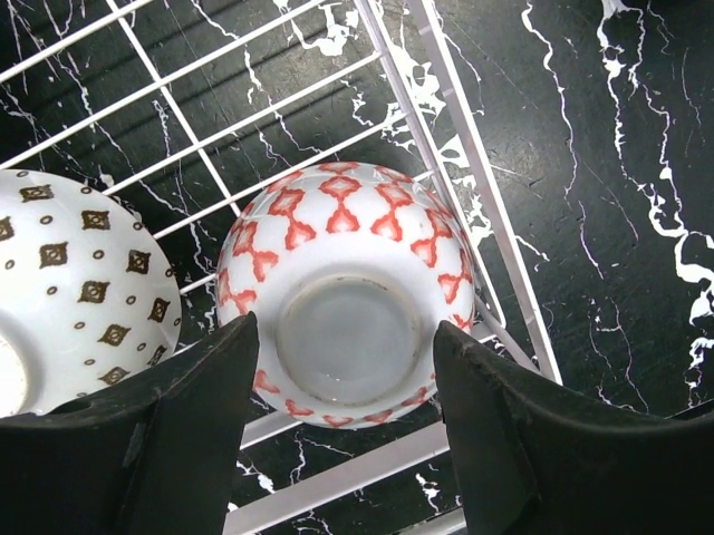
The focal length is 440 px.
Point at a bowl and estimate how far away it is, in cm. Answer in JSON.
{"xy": [346, 256], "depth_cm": 14.5}
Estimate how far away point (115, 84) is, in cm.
20.7
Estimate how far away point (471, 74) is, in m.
0.219
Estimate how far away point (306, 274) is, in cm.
14.5
